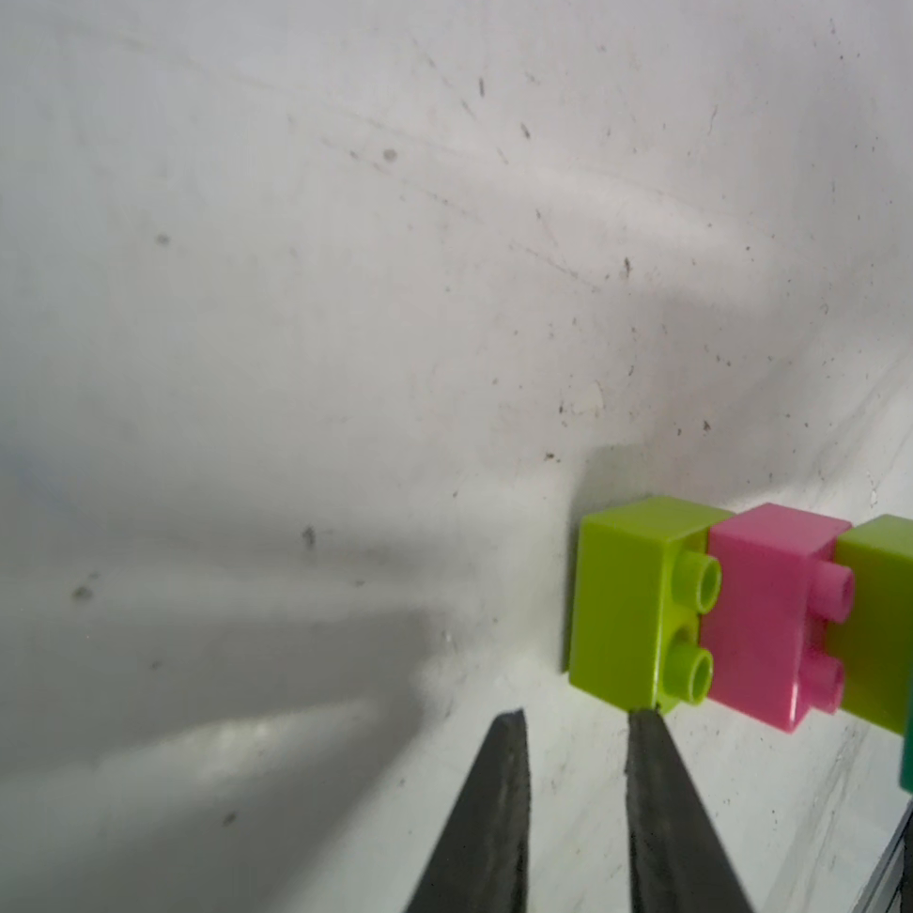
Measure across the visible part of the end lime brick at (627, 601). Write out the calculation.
True size ≈ 2.5 cm
Edges: (573, 594), (708, 612)
Apparent size = √((708 - 573)² + (612 - 594)²) = 136 px
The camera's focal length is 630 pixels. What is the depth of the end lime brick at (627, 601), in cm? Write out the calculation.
Distance from the camera = focal length · true size / apparent size = 630 · 2.5 / 136 = 11.6 cm
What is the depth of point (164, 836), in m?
0.072
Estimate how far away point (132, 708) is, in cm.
6.8
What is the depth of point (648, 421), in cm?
14.0
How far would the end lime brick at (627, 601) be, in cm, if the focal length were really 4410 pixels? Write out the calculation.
Distance from the camera = focal length · true size / apparent size = 4410 · 2.5 / 136 = 81.1 cm
